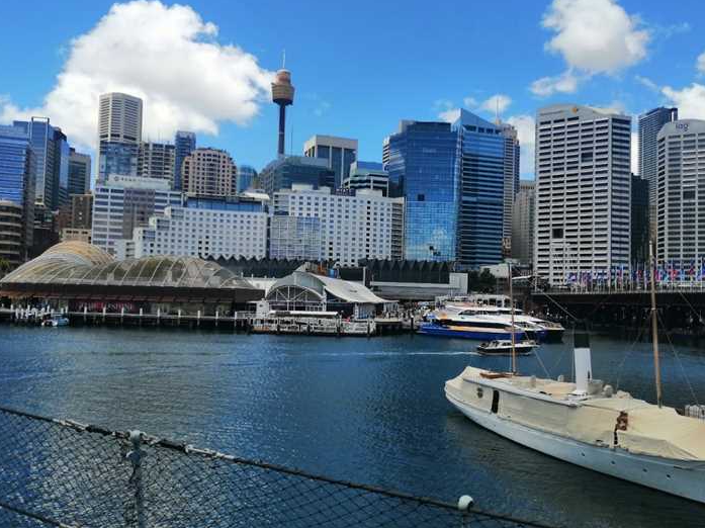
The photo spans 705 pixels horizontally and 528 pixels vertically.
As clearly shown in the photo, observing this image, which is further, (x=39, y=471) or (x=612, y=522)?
(x=39, y=471)

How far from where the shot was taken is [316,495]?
20.2 meters

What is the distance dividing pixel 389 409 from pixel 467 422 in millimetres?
4873

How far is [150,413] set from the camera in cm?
3280

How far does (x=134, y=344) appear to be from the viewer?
6644cm

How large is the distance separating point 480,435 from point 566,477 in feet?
20.8

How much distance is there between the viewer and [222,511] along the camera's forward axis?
62.2ft

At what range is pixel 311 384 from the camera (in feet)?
140

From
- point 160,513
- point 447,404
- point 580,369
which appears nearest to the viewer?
point 160,513

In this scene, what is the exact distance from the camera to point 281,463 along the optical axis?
24029 millimetres

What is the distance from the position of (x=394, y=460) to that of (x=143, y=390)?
2016 cm

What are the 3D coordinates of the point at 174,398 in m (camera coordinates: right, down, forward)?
(-10.04, 7.60, 36.93)

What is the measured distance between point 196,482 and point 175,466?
1158mm

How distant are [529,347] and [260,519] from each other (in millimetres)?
60825

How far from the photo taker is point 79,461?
2331 centimetres

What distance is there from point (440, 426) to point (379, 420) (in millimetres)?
3023

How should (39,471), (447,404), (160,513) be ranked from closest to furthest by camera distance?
(160,513)
(39,471)
(447,404)

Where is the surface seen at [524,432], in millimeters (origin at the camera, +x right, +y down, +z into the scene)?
(7073, 6932, 26134)

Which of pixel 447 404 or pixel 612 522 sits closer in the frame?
pixel 612 522

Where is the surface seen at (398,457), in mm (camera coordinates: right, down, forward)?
(1776, 7502, 24840)

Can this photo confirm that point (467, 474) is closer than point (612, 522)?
No

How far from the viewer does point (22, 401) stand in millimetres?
34989

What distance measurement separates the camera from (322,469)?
75.6 feet
